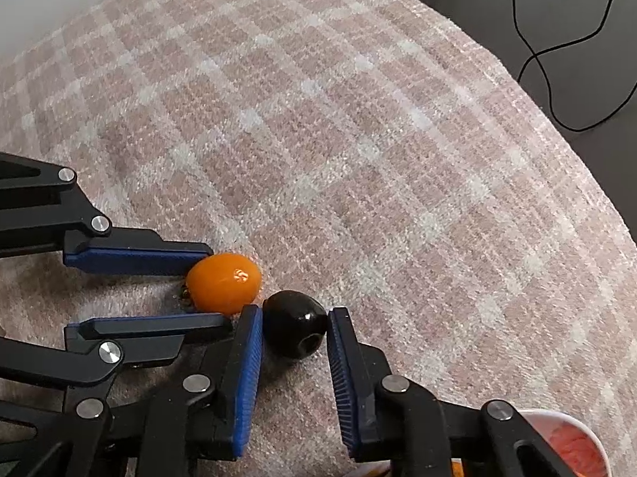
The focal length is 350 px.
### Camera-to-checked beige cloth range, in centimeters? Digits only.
17.7

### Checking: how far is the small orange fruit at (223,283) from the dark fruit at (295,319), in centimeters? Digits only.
2.9

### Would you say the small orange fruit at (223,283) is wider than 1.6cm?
Yes

